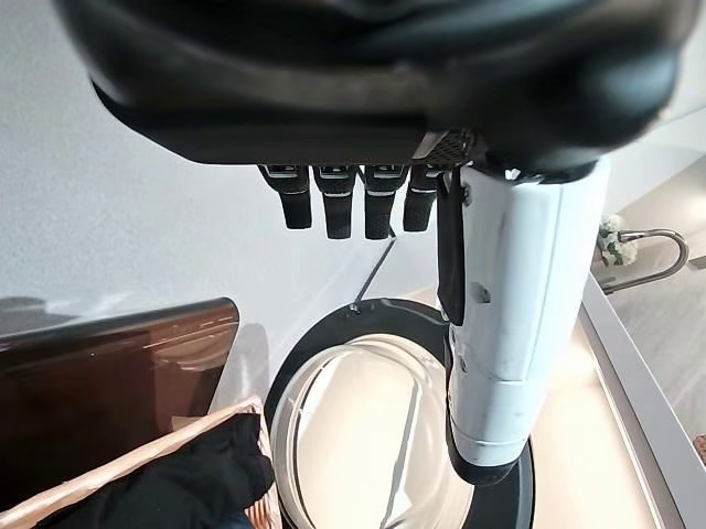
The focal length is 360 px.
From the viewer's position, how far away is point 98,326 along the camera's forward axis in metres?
0.33

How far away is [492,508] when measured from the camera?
0.34m

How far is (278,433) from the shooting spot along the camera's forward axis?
0.53 m
